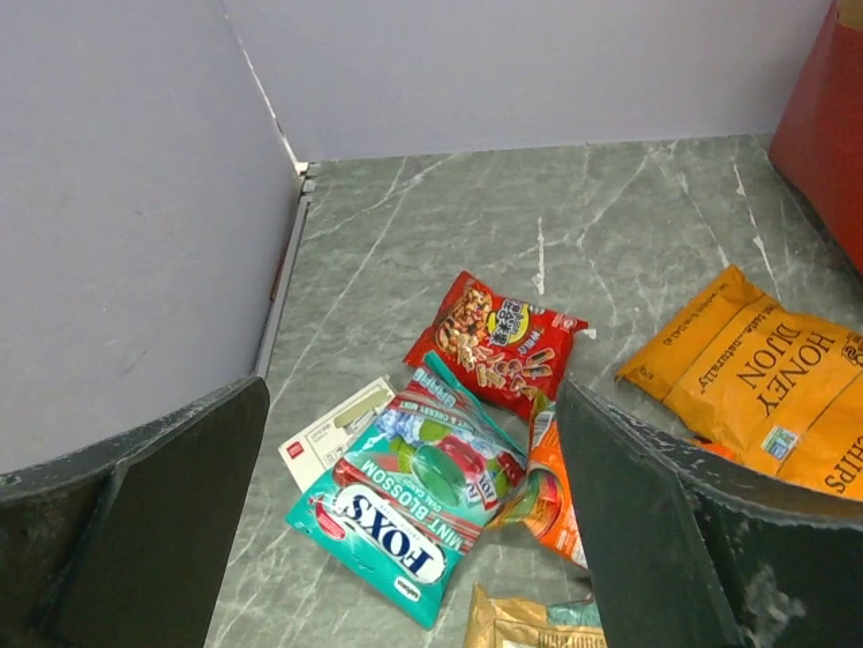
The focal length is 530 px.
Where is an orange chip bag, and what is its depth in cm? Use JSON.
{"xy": [762, 378], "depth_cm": 42.5}
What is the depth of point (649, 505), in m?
0.08
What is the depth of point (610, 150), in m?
0.64
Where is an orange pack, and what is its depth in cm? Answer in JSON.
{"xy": [541, 502], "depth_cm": 38.6}
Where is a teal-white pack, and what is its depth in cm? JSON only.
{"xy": [409, 498], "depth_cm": 40.0}
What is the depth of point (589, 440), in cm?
11.5
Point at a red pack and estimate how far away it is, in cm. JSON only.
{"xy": [507, 347], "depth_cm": 48.3}
